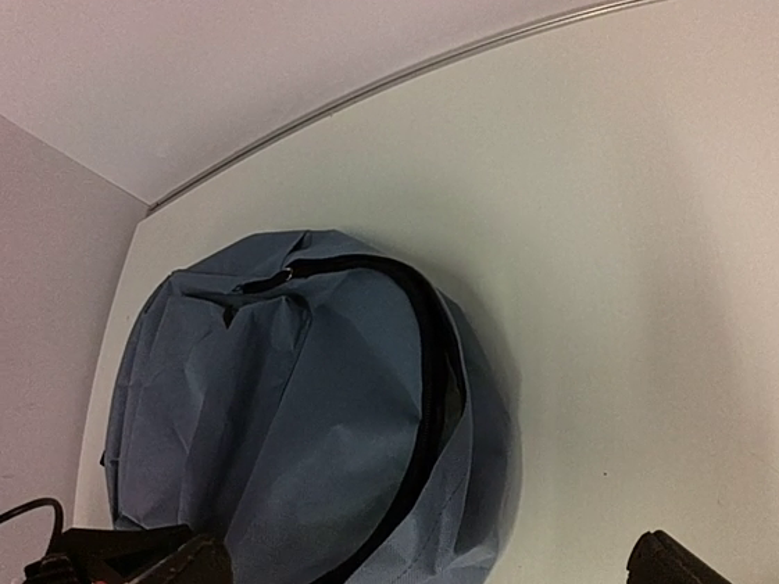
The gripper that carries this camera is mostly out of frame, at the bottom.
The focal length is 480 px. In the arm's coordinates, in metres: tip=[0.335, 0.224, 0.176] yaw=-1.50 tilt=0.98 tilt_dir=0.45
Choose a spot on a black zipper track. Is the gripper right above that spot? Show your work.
Black zipper track: at (439, 350)
Where the gripper would land: (597, 532)
Error right in the picture ≈ -0.063 m
Error up in the picture ≈ 0.100 m
Picture right, in the arm's axes = (cos(yaw), sin(yaw)) = (cos(-1.50), sin(-1.50)) = (0.071, -0.997)
Picture up, in the arm's axes = (-sin(yaw), cos(yaw)) = (0.997, 0.071)
Move = error right · picture right + error up · picture up = -0.063 · (0.071, -0.997) + 0.100 · (0.997, 0.071) = (0.095, 0.070) m
Goal = tip + move = (0.335, 0.224) + (0.095, 0.070) = (0.430, 0.294) m
Length of the move = √(0.095² + 0.070²) = 0.118 m
Lined up (within 0.02 m)? 0.118 ≥ 0.02, so no
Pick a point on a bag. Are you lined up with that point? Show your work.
Bag: at (252, 419)
Where the gripper would land: (597, 532)
Error right in the picture ≈ -0.243 m
Error up in the picture ≈ 0.084 m
Picture right, in the arm's axes = (cos(yaw), sin(yaw)) = (cos(-1.50), sin(-1.50)) = (0.071, -0.997)
Picture up, in the arm's axes = (-sin(yaw), cos(yaw)) = (0.997, 0.071)
Move = error right · picture right + error up · picture up = -0.243 · (0.071, -0.997) + 0.084 · (0.997, 0.071) = (0.066, 0.248) m
Goal = tip + move = (0.335, 0.224) + (0.066, 0.248) = (0.401, 0.472) m
Length of the move = √(0.066² + 0.248²) = 0.257 m
Lined up (within 0.02 m)? 0.257 ≥ 0.02, so no
